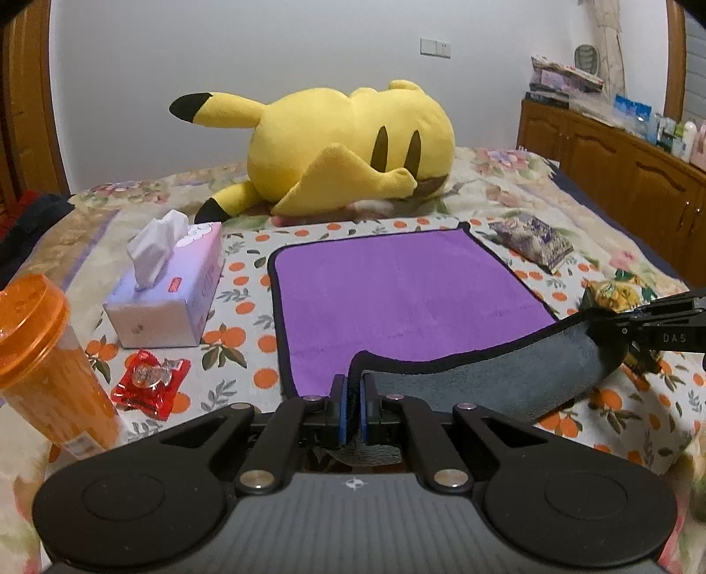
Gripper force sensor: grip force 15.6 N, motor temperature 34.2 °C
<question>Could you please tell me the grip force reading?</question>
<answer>The grip force reading is 15.6 N.</answer>
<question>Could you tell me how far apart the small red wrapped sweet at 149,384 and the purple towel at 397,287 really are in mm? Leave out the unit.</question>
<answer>265</answer>
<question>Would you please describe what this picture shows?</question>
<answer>Robot grippers are working with a dark-edged cloth on a bed, with a large yellow plush toy, a tissue box, an orange-lidded container and some small wrapped packets around it.</answer>
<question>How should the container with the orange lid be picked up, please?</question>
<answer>Grip its sides firmly, keeping it upright.</answer>
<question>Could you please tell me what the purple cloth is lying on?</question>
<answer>It is lying on a white cloth patterned with orange fruit and leaves.</answer>
